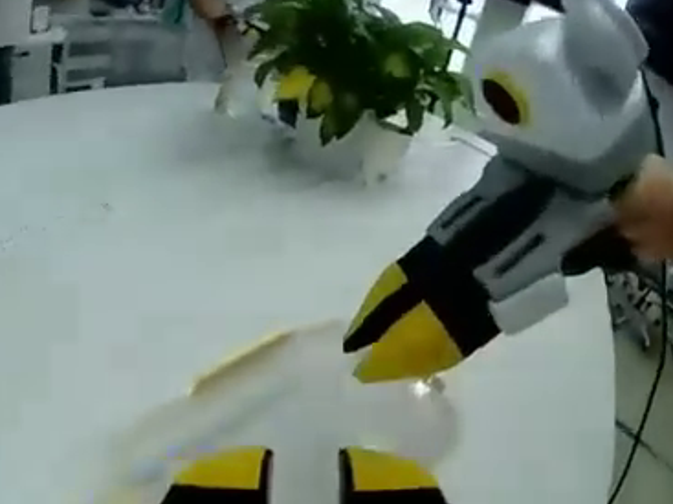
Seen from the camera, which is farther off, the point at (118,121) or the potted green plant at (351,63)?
The point at (118,121) is the more distant one.

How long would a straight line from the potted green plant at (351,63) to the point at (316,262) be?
Best guess: 0.290 meters.

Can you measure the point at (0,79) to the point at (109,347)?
approx 2.695 meters

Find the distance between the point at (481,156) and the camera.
1.242 meters, roughly.

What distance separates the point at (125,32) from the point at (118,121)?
Somewhere around 2.225 meters.

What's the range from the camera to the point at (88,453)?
I'd say 0.173 meters.

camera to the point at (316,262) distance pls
Roughly 0.413 meters.

